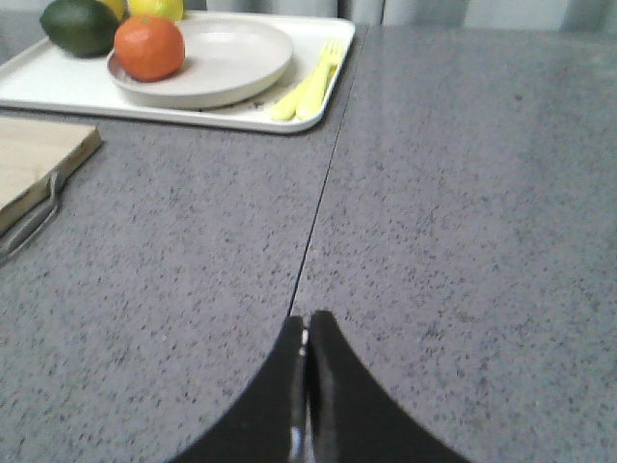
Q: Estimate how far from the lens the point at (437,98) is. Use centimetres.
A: 48.8 cm
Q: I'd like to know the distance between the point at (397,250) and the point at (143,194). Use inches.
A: 8.0 in
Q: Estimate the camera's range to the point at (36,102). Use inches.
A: 18.8 in
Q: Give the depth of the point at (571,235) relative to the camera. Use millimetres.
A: 328 mm
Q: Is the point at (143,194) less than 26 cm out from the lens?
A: No
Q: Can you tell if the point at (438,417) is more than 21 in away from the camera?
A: No
